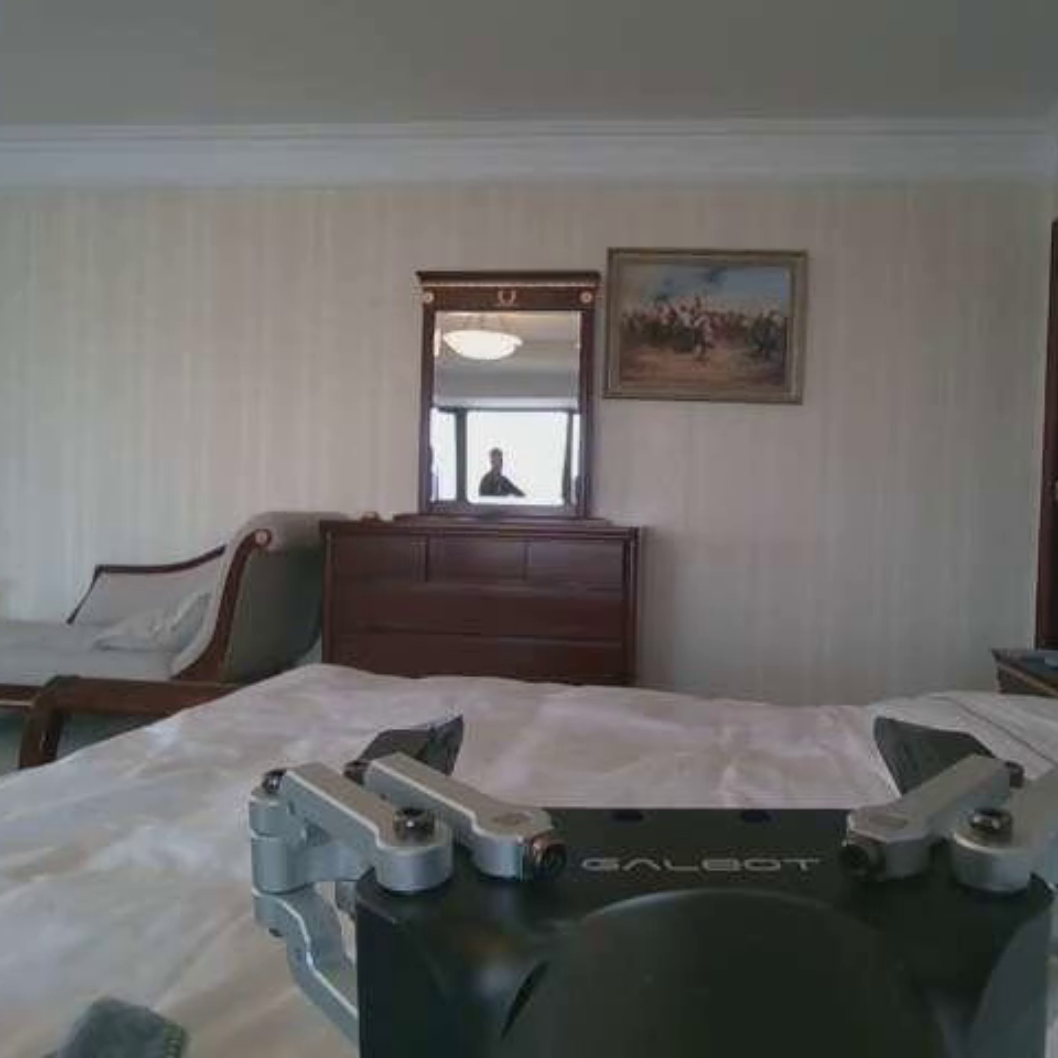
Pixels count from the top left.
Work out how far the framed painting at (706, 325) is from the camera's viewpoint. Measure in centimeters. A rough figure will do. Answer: 350
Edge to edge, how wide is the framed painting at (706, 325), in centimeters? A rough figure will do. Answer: 79
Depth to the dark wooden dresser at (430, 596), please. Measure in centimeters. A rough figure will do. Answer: 313
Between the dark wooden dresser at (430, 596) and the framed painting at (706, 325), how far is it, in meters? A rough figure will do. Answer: 1.53
